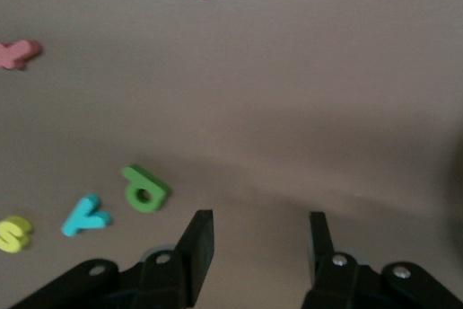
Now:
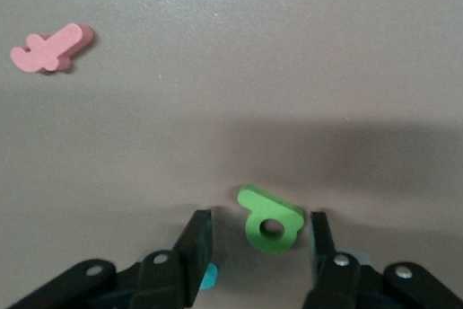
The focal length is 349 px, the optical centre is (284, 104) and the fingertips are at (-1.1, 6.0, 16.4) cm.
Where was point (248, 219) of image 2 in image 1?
[128, 188]
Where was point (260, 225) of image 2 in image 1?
[136, 193]
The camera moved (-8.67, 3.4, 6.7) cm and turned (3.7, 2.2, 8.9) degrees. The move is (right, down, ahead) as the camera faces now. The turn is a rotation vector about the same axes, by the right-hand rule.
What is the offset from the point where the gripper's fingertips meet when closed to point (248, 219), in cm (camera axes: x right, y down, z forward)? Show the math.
Same point in image 1: (128, 188)
Lens distortion: small
Without the rotation = (128, 188) rotated by (-3.7, -2.2, -8.9) degrees = (126, 239)
Shift in x = 126 − 248 = -122 px
Pixels from centre = 126 − 284 = -158 px
Depth = (focal length × move right − pixels from centre × move ahead) ÷ shift = (349 × (-8.67) − (-158) × 6.7) ÷ (-122) = (-3025.83 − (-1058.6)) ÷ (-122) = -1967.23 ÷ (-122) = 16.1 cm
Right of the camera = (x − centre x) × depth ÷ focal length = (248 − 284) × 16.1 ÷ 349 = -1.7 cm
Down from the camera = (y − centre y) × depth ÷ focal length = (219 − 104) × 16.1 ÷ 349 = 5.3 cm
Offset = (right, down, depth) − fingertips = (-1.7, 5.3, 16.1) − (-1.1, 6.0, 16.4) = (-0.6, -0.7, -0.3) cm
Would closing now pinch that exact spot? yes
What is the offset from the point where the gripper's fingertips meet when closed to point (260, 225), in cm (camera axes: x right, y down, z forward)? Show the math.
Same point in image 1: (136, 193)
Lens distortion: small
Without the rotation = (136, 193) rotated by (-3.7, -2.2, -8.9) degrees = (135, 243)
Shift in x = 135 − 260 = -125 px
Pixels from centre = 135 − 284 = -149 px
Depth = (focal length × move right − pixels from centre × move ahead) ÷ shift = (349 × (-8.67) − (-149) × 6.7) ÷ (-125) = (-3025.83 − (-998.3)) ÷ (-125) = -2027.53 ÷ (-125) = 16.2 cm
Right of the camera = (x − centre x) × depth ÷ focal length = (260 − 284) × 16.2 ÷ 349 = -1.1 cm
Down from the camera = (y − centre y) × depth ÷ focal length = (225 − 104) × 16.2 ÷ 349 = 5.6 cm
Offset = (right, down, depth) − fingertips = (-1.1, 5.6, 16.2) − (-1.1, 6.0, 16.4) = (0.0, -0.4, -0.2) cm
Would closing now pinch that exact spot? yes
